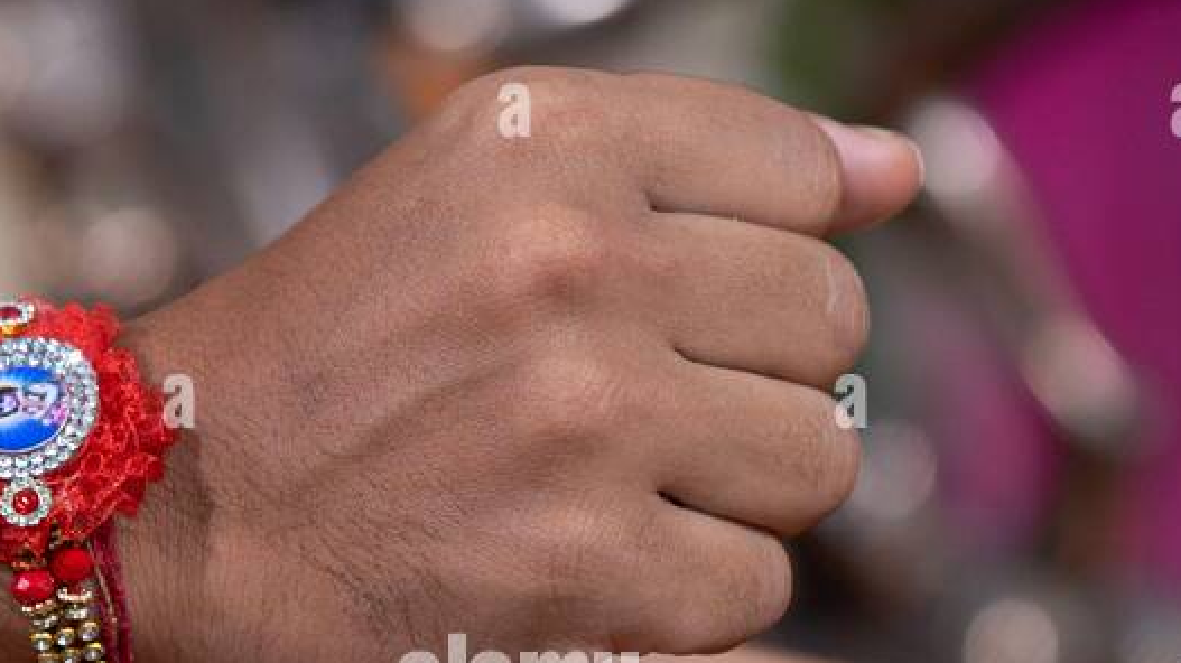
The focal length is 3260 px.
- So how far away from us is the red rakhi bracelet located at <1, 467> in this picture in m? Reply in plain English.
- The camera sees the red rakhi bracelet located at <1, 467> at a depth of 0.439 metres.
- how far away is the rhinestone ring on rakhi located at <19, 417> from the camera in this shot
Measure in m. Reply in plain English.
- The scene depth at the rhinestone ring on rakhi located at <19, 417> is 0.438 metres.
